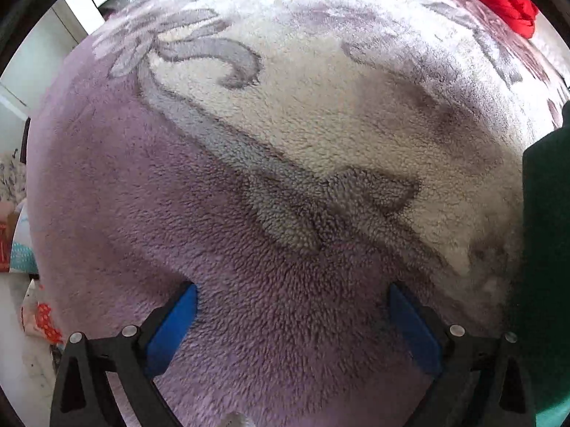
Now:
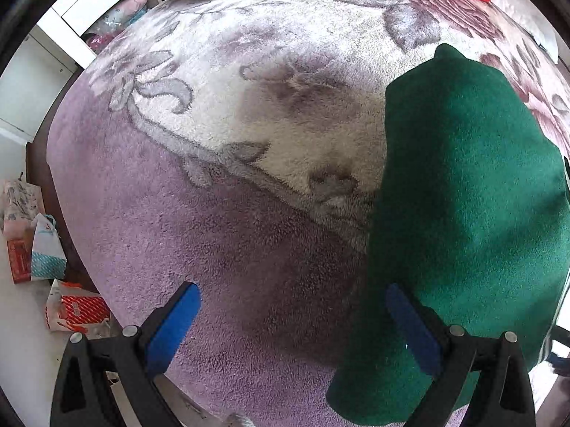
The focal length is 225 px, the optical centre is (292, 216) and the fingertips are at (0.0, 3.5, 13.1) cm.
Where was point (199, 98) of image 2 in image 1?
[275, 70]
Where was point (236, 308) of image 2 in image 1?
out of view
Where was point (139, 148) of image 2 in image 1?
[146, 140]
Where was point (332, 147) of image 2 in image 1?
[490, 205]
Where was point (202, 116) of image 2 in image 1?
[284, 100]
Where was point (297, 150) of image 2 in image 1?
[458, 203]
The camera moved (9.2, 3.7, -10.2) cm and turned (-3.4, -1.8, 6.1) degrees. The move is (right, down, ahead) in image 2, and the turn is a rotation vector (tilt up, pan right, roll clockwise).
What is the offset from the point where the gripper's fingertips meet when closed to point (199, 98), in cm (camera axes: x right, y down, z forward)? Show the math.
Match in image 1: (275, 70)
Lens distortion: too large to triangulate
Depth by eye ≈ 22.2 cm
Right of the camera ≈ -10.9 cm
Down from the camera ≈ -13.8 cm
From the fingertips = (right, down, depth) - fingertips = (-10.9, -13.8, 22.2) - (0.0, 3.5, 13.1) = (-10.9, -17.3, 9.1) cm
Between the fingers? no
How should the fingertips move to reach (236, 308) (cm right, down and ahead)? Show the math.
Match in image 1: out of view, so can't triangulate
Depth by eye ≈ 18.3 cm
Right of the camera ≈ -5.0 cm
Down from the camera ≈ 8.1 cm
From the fingertips = (right, down, depth) - fingertips = (-5.0, 8.1, 18.3) - (0.0, 3.5, 13.1) = (-5.0, 4.6, 5.2) cm
Between the fingers? no
